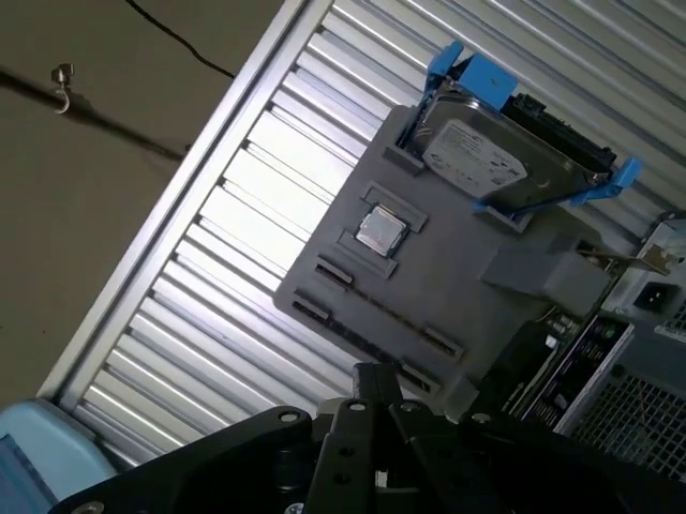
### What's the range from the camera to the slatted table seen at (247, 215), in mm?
Estimated at 373mm.

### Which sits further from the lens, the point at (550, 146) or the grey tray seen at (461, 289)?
The farther one is the grey tray seen at (461, 289).

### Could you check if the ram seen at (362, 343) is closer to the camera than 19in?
yes

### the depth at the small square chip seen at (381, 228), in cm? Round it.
The small square chip seen at (381, 228) sits about 35cm away.

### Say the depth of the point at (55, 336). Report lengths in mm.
I'd say 1202mm.

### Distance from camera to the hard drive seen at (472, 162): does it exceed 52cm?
no

